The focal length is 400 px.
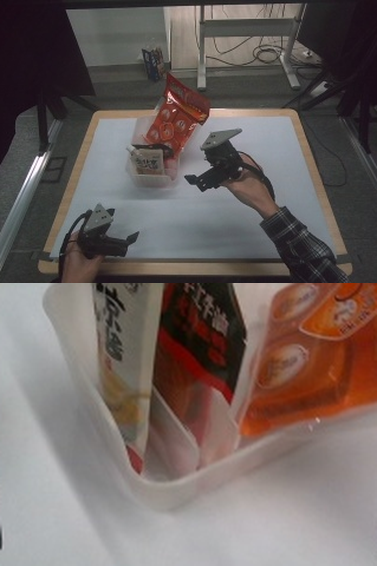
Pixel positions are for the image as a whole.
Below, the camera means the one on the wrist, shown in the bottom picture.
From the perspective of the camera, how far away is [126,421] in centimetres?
23.3

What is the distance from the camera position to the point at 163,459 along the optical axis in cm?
27.4

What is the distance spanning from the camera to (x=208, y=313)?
193 millimetres

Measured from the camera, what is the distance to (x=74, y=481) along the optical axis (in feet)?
0.885

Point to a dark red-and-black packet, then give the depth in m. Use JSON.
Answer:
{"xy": [200, 330], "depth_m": 0.203}

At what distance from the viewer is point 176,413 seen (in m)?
0.240

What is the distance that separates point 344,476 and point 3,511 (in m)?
0.235

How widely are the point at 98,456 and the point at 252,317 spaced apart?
192 mm

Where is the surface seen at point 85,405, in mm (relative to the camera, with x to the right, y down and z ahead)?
(-80, -14, 308)

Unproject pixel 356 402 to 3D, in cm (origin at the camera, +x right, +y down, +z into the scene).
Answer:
(9.0, -1.2, 22.7)

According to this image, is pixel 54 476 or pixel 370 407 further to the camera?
pixel 54 476

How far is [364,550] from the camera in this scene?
258 millimetres

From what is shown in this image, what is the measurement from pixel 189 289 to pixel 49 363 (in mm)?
175

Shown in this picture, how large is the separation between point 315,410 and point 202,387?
7.1 centimetres

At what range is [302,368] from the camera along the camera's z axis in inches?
9.86

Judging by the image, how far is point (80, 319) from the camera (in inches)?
10.76

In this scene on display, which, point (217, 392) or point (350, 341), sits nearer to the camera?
point (217, 392)

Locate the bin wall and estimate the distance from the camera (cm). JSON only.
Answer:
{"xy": [173, 492], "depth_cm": 23.3}

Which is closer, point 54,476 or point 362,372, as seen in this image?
point 362,372
